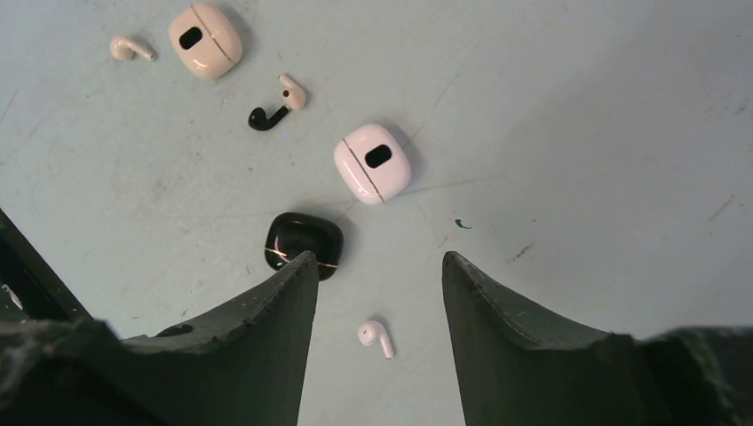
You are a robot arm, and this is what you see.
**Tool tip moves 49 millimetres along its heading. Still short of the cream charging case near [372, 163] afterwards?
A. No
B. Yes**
B. Yes

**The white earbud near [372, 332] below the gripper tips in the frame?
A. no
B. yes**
B. yes

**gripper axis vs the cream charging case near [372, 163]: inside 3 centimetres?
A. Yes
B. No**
B. No

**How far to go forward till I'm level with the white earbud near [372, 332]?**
2.3 centimetres

